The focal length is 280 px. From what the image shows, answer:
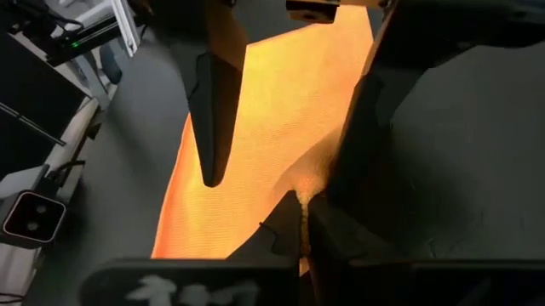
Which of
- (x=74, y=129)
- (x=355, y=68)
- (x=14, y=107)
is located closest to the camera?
(x=355, y=68)

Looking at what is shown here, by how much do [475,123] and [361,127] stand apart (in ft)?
0.458

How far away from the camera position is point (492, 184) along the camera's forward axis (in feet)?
0.530

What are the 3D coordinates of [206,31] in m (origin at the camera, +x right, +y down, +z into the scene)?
(-0.023, -0.042, 0.094)

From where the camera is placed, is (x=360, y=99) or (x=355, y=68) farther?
(x=355, y=68)

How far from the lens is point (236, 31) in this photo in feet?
0.407

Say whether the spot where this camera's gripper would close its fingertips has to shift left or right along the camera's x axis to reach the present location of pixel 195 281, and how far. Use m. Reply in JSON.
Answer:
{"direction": "left", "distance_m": 0.021}

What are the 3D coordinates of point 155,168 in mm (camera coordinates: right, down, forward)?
(-122, 14, 284)

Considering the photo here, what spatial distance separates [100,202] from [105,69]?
1224 mm

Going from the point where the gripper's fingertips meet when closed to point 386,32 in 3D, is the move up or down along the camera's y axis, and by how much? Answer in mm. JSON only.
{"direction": "up", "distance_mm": 55}

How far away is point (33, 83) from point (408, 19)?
8.759 ft

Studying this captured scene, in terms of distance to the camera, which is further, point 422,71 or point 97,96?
point 97,96

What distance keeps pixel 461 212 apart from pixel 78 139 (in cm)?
249.8

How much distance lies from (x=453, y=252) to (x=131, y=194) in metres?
0.273

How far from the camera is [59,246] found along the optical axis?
276 millimetres

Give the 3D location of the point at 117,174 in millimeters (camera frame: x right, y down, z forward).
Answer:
(-173, 22, 303)

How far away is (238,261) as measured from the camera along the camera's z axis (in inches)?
1.41

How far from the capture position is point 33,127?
2001 mm

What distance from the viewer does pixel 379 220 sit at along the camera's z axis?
0.573 ft

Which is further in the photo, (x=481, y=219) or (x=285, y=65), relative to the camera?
(x=285, y=65)

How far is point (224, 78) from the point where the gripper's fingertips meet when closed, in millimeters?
59

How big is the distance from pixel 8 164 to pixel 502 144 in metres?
2.595

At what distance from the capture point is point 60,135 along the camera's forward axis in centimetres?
214.8

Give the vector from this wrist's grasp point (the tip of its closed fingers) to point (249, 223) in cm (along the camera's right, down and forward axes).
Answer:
(-2.9, 3.2, 9.1)

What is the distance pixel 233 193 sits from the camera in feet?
0.721

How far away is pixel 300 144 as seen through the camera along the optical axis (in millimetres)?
223

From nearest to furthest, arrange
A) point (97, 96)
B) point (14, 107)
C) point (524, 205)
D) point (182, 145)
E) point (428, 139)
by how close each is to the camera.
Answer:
point (524, 205) → point (428, 139) → point (182, 145) → point (97, 96) → point (14, 107)
